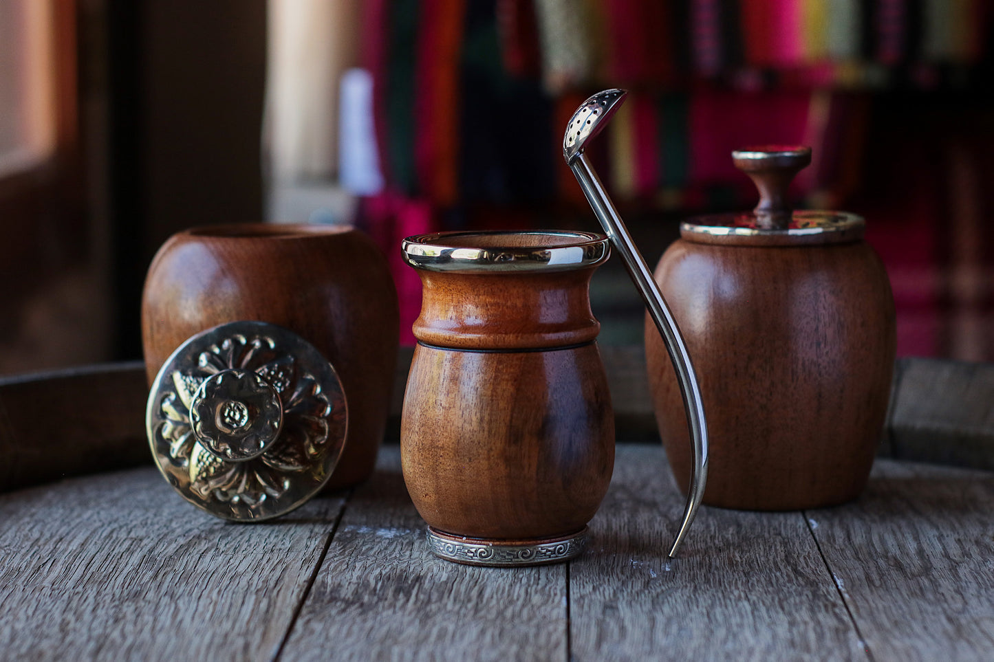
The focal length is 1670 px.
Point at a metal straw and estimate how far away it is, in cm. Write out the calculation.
Position in the image: (642, 280)
Opposite edges: (582, 105), (674, 555)
Span in pixels = sqrt((674 - 582)^2 + (555 - 105)^2) = 459 px
Actual span: about 15.7 cm
Depth = focal length * actual span / span in pixels = 1670 * 15.7 / 459 = 57.1 cm
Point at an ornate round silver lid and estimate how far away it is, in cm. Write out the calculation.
Position in the image: (247, 421)
Opposite edges: (147, 409), (344, 434)
Span in pixels = sqrt((344 - 147)^2 + (434 - 409)^2) = 199 px
Actual span: about 7.2 cm
Depth = focal length * actual span / span in pixels = 1670 * 7.2 / 199 = 60.4 cm
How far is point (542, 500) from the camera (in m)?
0.551
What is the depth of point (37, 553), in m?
0.580
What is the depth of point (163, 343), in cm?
64.3
